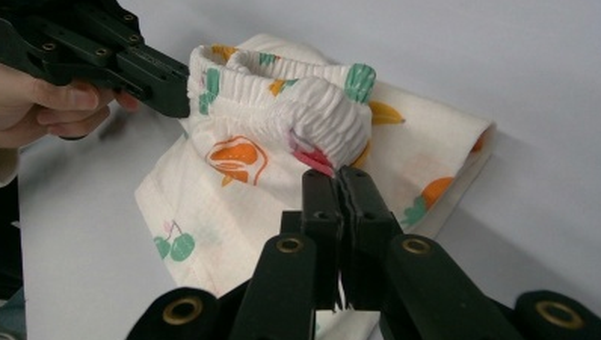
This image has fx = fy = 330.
**Question:** Estimate the distance between the camera and the spot at (79, 280). Report lengths in inches. Leave out the unit.
**Answer:** 8.1

**Question:** Between the spot at (328, 130) and the spot at (568, 3), how far is it? Report lengths in inches. Leave out the unit.
**Answer:** 5.0

**Question:** Tell me if the spot at (222, 55) is beyond 8 inches from the camera.
**Answer:** Nope

**Question:** how far away is the spot at (564, 64) from the camera in this shot
Report lengths in inches. Leave out the unit.
**Answer:** 5.1

